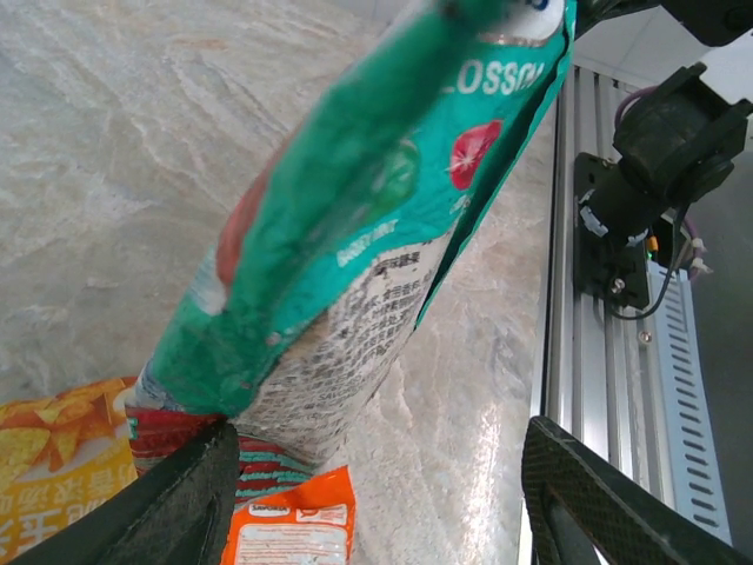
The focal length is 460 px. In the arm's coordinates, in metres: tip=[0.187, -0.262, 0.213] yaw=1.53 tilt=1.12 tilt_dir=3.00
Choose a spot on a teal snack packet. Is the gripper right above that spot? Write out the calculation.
Teal snack packet: at (335, 252)
Going straight down, the gripper lands at: (305, 549)
Gap right in the picture ≈ -0.017 m (measured parallel to the ground, though from here the point appears right of the landing spot)
Gap up in the picture ≈ 0.012 m
Picture right, in the arm's axes = (cos(yaw), sin(yaw)) = (cos(1.53), sin(1.53)) = (0.041, 0.999)
Picture up, in the arm's axes = (-sin(yaw), cos(yaw)) = (-0.999, 0.041)
Move = gap right × picture right + gap up × picture up = -0.017 × (0.041, 0.999) + 0.012 × (-0.999, 0.041) = (-0.013, -0.016) m
New position = tip + move = (0.187, -0.262) + (-0.013, -0.016) = (0.174, -0.278) m
Distance to move = √((-0.013)² + (-0.016)²) = 0.021 m
Lined up (within 0.02 m)? 0.021 ≥ 0.02, so no
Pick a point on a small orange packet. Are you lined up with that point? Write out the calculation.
Small orange packet: at (301, 524)
Going straight down, the gripper lands at: (305, 549)
Gap right in the picture ≈ -0.002 m
Gap up in the picture ≈ 0.012 m
Picture right, in the arm's axes = (cos(yaw), sin(yaw)) = (cos(1.53), sin(1.53)) = (0.041, 0.999)
Picture up, in the arm's axes = (-sin(yaw), cos(yaw)) = (-0.999, 0.041)
Move = gap right × picture right + gap up × picture up = -0.002 × (0.041, 0.999) + 0.012 × (-0.999, 0.041) = (-0.012, -0.002) m
New position = tip + move = (0.187, -0.262) + (-0.012, -0.002) = (0.175, -0.264) m
Distance to move = √((-0.012)² + (-0.002)²) = 0.012 m
Lined up (within 0.02 m)? 0.012 < 0.02, so yes
